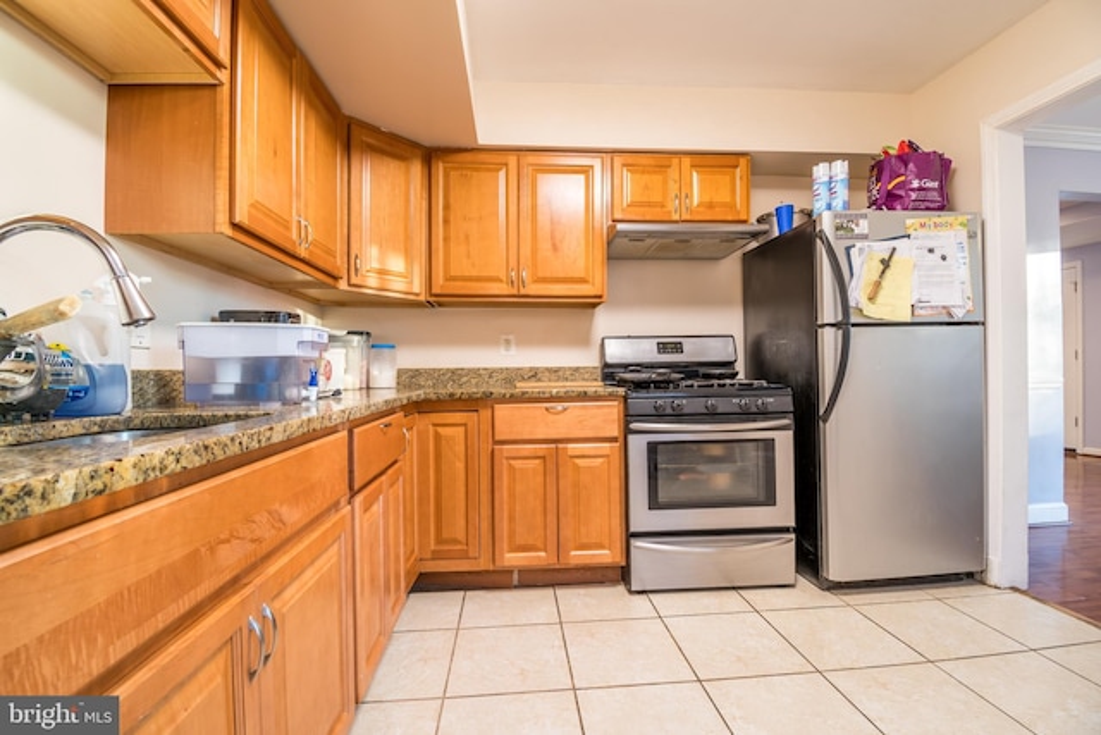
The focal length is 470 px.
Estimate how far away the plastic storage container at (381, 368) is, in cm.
241.6
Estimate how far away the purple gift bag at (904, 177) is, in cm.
216.8
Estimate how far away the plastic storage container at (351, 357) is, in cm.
224.2
